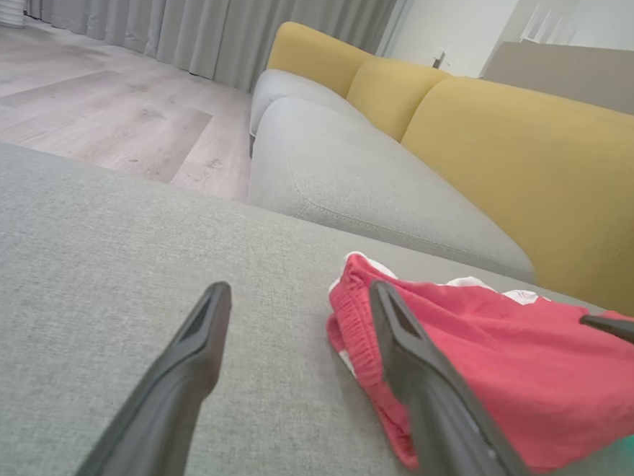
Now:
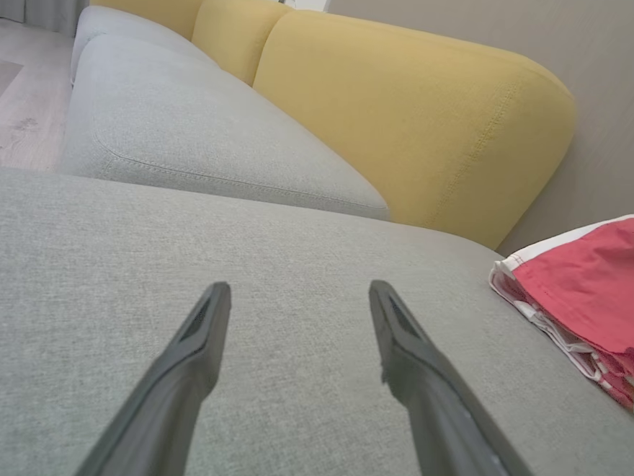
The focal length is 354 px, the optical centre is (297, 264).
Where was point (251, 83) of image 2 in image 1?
[400, 140]
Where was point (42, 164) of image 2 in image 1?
[224, 196]
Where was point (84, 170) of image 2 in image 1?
[285, 211]
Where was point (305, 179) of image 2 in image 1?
[457, 236]
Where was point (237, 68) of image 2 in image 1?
[387, 125]
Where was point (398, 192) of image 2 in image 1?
[547, 259]
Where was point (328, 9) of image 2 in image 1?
[485, 75]
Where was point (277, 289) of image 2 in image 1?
hidden
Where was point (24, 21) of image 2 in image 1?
[213, 78]
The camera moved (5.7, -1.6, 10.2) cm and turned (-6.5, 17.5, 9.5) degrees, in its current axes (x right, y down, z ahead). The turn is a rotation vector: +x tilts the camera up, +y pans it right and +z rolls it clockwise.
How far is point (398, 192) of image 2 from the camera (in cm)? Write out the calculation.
Match in image 1: (547, 259)
Lens distortion: small
Corrected for the turn = (547, 259) rotated by (6.5, -17.5, -9.5) degrees = (406, 194)
Parallax in x = 406 - 398 = 8 px, too small to triangulate
Depth ≈ 76.5 cm
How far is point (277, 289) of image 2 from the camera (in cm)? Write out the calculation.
Match in image 1: hidden, so can't triangulate
Depth ≈ 22.5 cm
